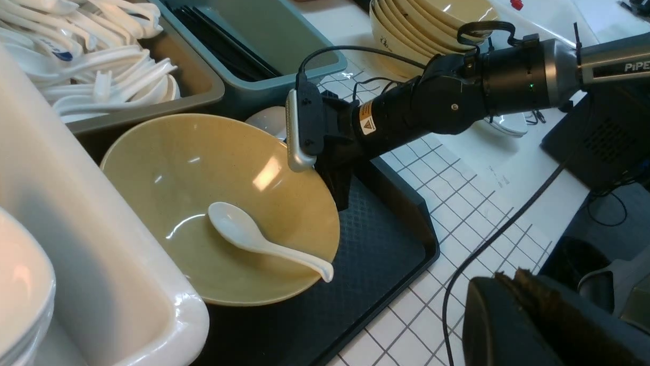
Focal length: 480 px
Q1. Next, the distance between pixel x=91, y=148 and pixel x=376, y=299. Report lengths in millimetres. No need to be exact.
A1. 326

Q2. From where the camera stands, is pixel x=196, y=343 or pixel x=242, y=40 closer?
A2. pixel x=196, y=343

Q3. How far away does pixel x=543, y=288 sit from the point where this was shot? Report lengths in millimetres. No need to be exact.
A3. 106

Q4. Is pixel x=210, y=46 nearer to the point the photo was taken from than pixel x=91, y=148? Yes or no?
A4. No

